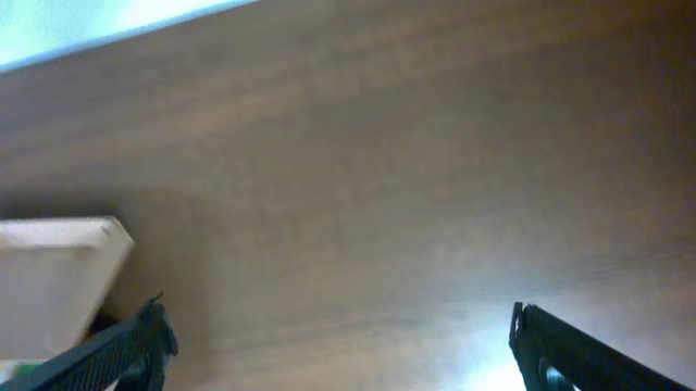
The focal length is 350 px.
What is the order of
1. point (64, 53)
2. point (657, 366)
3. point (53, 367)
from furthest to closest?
point (64, 53), point (657, 366), point (53, 367)

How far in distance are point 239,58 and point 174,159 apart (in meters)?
0.146

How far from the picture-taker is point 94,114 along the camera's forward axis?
43.6 cm

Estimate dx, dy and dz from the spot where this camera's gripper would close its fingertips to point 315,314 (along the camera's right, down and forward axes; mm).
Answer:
(-32, 102, 305)

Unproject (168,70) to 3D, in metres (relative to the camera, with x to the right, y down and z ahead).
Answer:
(-0.219, -0.154, 0.434)

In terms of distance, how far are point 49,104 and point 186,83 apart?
180 millimetres

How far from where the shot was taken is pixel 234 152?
0.420 metres

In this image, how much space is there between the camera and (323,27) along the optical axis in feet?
1.397

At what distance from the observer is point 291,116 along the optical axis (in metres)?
0.420

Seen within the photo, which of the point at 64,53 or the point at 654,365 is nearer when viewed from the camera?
the point at 654,365

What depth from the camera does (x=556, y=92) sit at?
0.403 m

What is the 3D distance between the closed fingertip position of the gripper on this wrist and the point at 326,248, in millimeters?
312

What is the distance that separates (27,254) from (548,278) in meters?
0.605

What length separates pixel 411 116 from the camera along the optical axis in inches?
16.17

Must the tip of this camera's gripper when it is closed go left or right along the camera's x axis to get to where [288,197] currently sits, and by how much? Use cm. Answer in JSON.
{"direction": "left", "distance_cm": 6.5}

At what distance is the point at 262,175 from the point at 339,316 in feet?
0.608

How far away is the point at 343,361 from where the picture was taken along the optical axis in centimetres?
39.3

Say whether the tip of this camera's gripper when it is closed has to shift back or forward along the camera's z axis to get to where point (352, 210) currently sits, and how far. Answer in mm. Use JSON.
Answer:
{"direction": "forward", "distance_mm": 311}

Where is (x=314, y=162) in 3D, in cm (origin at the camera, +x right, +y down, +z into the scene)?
(-3.5, -3.7, 41.3)

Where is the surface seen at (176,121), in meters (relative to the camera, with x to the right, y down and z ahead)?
(-0.205, -0.089, 0.428)

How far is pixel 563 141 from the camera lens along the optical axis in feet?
1.304

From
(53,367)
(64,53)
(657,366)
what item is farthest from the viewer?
(64,53)

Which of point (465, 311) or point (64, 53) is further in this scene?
point (64, 53)

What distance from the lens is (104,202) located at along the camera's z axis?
42.6cm

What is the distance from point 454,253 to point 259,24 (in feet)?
1.178

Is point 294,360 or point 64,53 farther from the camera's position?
point 64,53

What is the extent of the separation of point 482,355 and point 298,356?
0.204m
